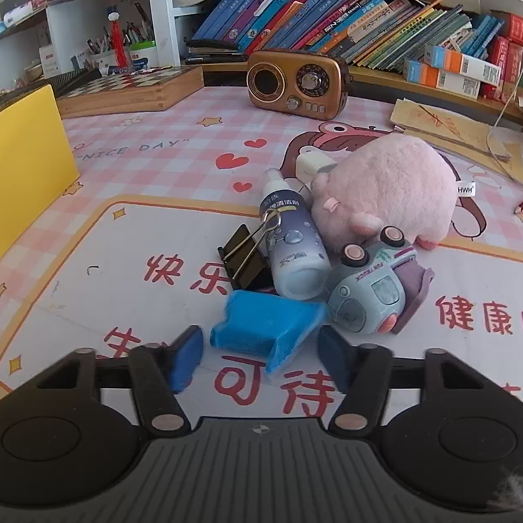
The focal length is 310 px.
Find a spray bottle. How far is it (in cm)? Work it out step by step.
Position in the image: (296, 247)
Opposite edges: (264, 241), (316, 228)
Apparent size = √((316 - 264)² + (241 - 228)²) = 54 px
Physical size ≈ 3.1 cm
Distance = focal length · physical size / apparent size = 310 · 3.1 / 54 = 17.8 cm
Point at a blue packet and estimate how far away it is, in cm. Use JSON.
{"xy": [266, 334], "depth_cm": 13.0}
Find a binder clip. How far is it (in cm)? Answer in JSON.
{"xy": [246, 256], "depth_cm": 19.2}
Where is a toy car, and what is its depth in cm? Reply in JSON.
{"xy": [375, 289], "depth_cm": 14.5}
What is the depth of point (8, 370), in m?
0.149
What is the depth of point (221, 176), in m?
0.287
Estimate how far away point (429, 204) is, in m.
0.169
